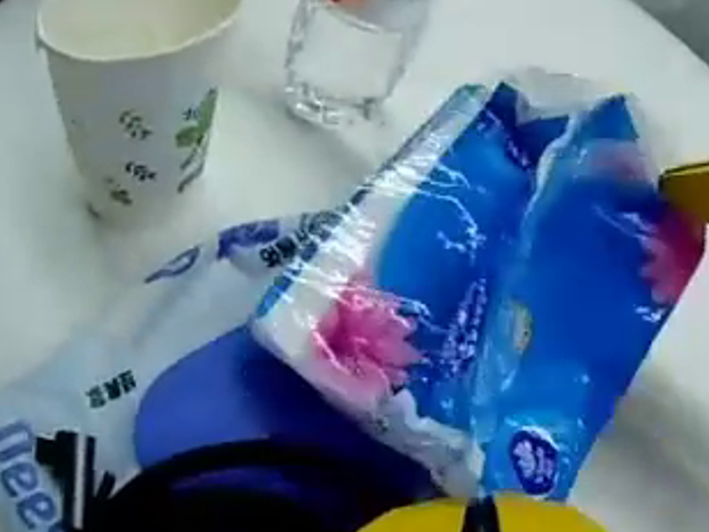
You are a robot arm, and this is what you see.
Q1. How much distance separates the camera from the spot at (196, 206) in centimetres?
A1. Approx. 19.0 cm.

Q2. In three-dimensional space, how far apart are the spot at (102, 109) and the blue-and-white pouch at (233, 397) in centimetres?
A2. Approx. 9.1 cm.

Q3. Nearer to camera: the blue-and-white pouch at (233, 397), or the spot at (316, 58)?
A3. The blue-and-white pouch at (233, 397).

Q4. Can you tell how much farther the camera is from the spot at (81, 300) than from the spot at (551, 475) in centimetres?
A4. Approx. 2.6 cm.

